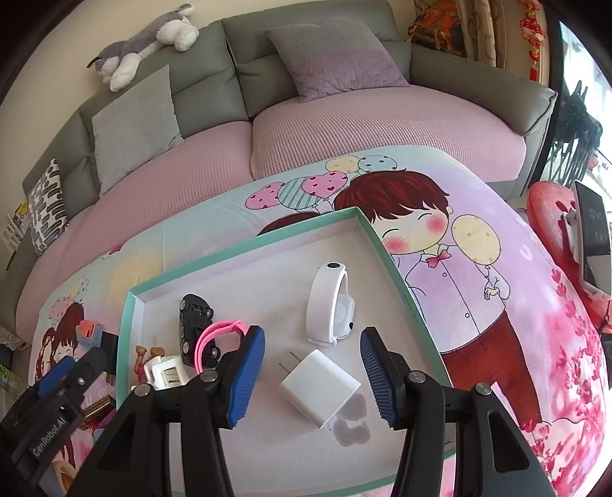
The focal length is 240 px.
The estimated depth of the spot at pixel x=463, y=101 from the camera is 18.9in.
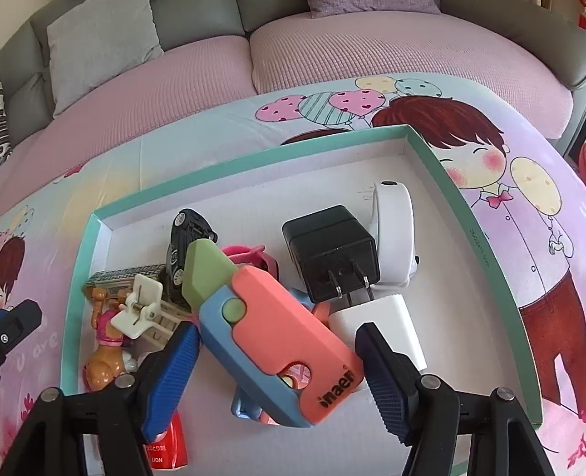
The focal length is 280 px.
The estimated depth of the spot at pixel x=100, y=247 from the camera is 8.4in.
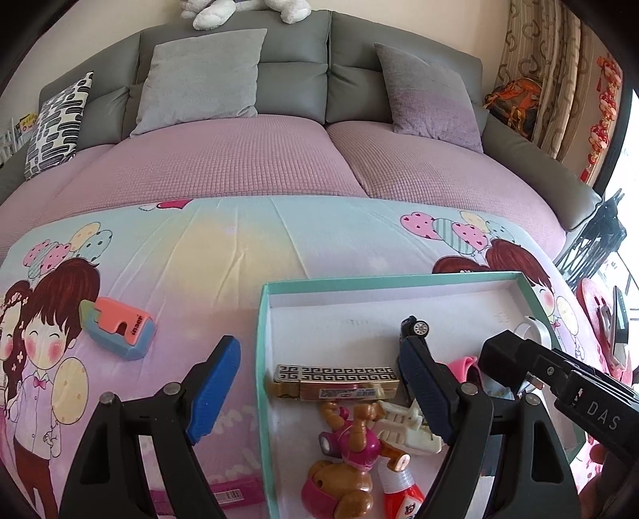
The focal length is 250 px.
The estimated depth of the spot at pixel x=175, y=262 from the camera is 8.4in.
